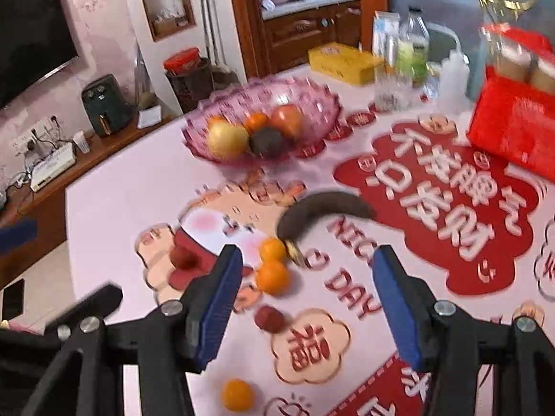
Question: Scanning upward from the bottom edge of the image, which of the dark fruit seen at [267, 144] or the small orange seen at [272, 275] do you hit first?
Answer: the small orange

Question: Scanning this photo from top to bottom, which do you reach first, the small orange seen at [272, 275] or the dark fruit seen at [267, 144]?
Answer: the dark fruit

